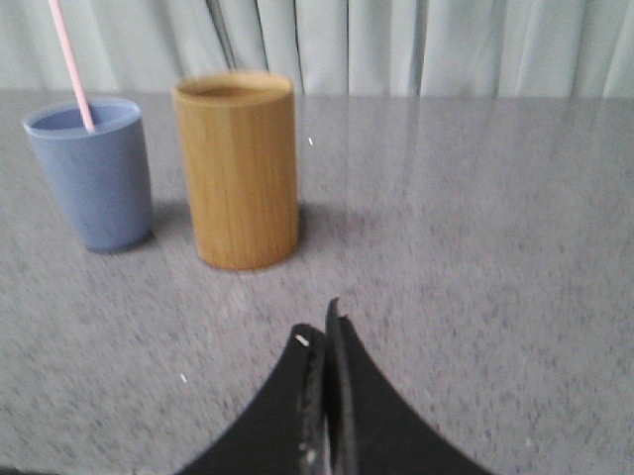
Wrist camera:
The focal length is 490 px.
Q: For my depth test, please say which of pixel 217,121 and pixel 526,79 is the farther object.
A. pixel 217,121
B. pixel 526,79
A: B
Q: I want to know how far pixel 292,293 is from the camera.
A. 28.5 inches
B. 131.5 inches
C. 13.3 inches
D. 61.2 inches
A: C
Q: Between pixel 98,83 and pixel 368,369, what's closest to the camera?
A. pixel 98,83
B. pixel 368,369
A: B
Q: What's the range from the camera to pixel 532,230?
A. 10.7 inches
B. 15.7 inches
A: B
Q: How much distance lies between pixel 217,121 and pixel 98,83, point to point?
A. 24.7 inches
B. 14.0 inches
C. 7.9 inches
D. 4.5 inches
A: A
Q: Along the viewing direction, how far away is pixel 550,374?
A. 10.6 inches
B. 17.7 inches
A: A
